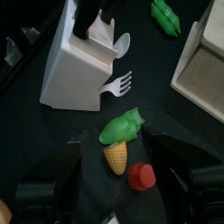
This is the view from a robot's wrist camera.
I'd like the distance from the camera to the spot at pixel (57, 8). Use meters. 0.307 m
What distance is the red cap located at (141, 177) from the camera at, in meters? 0.171 m
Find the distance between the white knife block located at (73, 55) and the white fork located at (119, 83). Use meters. 0.075 m
